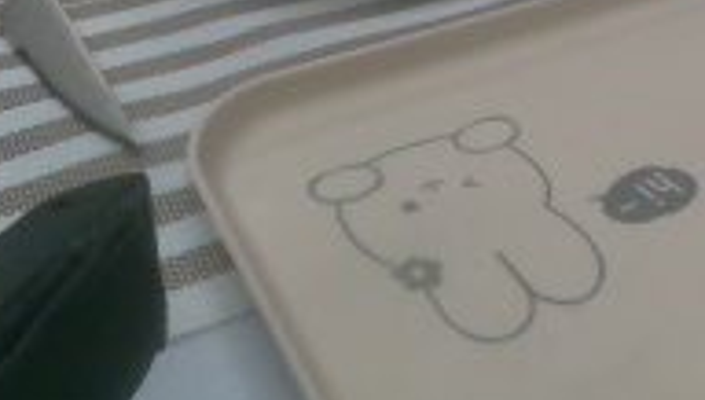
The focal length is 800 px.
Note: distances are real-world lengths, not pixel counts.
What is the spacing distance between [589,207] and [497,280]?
0.126 feet

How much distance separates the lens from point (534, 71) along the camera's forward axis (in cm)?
25.9

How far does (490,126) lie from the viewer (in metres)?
0.239

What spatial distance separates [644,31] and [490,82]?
0.067 metres

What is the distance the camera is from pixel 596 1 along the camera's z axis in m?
0.278

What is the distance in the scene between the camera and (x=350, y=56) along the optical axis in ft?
0.809

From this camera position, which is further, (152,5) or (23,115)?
(152,5)

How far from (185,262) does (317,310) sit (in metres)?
0.038

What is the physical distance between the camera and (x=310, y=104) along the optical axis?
0.244m

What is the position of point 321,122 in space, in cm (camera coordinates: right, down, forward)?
(-0.9, -2.3, 24.0)

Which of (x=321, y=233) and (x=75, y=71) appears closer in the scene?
(x=321, y=233)

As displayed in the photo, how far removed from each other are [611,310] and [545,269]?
0.019 meters

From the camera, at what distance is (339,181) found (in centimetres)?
22.3

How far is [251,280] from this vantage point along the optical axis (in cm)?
18.5

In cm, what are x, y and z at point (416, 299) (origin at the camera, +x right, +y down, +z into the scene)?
(1.6, 2.4, 19.5)

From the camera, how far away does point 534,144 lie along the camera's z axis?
23.4cm

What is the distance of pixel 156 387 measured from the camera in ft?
0.594

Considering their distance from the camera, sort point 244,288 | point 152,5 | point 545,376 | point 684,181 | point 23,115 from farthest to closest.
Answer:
point 152,5 → point 23,115 → point 684,181 → point 244,288 → point 545,376

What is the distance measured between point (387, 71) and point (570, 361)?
113 millimetres

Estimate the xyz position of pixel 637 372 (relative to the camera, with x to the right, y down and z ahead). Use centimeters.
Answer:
(6.5, 3.9, 17.8)

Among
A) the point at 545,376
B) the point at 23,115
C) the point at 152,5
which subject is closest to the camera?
the point at 545,376

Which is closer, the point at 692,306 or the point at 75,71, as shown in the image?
the point at 692,306

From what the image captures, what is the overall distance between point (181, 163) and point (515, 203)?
95mm
